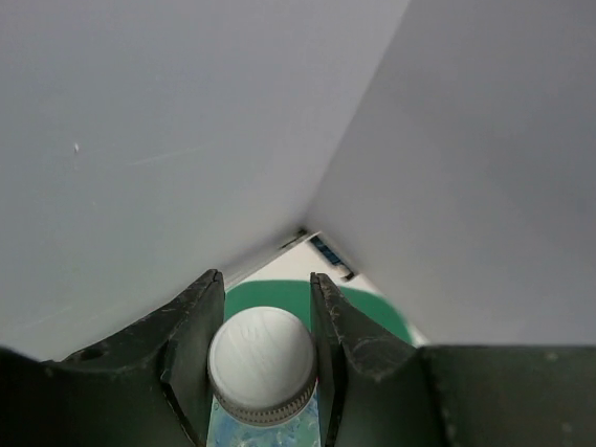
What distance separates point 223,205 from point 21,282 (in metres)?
0.252

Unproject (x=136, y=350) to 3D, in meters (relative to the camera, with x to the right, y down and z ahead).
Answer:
(-0.030, 0.024, 0.075)

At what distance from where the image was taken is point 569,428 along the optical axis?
30 mm

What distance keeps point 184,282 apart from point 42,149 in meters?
0.373

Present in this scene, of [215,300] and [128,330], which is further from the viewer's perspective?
[215,300]

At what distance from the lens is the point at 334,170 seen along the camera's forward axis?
707mm

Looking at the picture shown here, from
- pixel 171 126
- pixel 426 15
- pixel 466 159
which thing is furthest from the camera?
pixel 466 159

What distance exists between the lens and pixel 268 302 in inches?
17.01

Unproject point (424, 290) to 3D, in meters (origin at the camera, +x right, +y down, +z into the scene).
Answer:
(0.208, 0.111, 0.682)

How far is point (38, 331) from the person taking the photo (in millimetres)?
443

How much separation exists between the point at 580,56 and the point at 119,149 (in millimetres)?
443

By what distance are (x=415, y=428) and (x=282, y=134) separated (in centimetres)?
50.5

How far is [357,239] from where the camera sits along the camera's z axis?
0.741 metres

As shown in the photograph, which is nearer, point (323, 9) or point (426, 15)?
point (323, 9)

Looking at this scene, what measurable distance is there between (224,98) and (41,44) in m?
0.176

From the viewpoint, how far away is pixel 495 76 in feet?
1.551

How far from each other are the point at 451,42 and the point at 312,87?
0.169 metres

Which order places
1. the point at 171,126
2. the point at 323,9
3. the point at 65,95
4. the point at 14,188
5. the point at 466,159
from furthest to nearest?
the point at 466,159, the point at 323,9, the point at 171,126, the point at 14,188, the point at 65,95

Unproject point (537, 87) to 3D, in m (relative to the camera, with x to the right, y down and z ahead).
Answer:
(0.256, -0.145, 0.449)

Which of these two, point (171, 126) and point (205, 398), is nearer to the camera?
point (205, 398)

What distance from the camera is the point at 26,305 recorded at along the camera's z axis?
398 mm

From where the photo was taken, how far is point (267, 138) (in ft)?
1.666

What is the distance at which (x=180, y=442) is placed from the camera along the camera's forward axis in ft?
0.272
